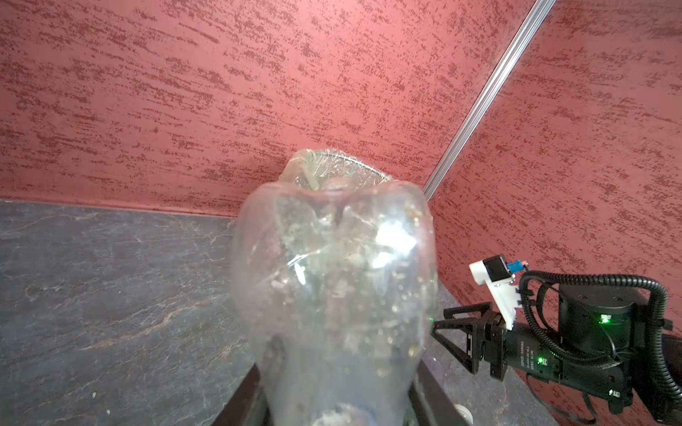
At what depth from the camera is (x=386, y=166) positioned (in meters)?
0.830

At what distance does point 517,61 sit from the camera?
0.767 meters

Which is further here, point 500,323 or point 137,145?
point 137,145

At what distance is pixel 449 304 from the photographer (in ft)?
2.523

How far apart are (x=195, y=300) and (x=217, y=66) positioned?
43.2 centimetres

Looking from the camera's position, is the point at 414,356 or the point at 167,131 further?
the point at 167,131

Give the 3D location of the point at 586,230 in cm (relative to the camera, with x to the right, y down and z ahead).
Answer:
(62.8, 4.5, 60.7)

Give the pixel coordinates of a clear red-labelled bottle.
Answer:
[332,276]

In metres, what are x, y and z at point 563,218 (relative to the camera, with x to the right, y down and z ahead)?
(0.607, 0.018, 0.645)

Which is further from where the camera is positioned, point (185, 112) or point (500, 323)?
point (185, 112)

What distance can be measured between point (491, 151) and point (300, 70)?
0.669 metres

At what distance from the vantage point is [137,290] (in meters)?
0.422

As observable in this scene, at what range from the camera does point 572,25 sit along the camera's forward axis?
66.3 cm

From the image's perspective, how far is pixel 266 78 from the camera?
52.8 centimetres

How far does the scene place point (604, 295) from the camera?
255 mm

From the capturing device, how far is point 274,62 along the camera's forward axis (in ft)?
1.692

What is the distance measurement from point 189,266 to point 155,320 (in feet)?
0.392

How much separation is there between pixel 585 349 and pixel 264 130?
64.8 cm
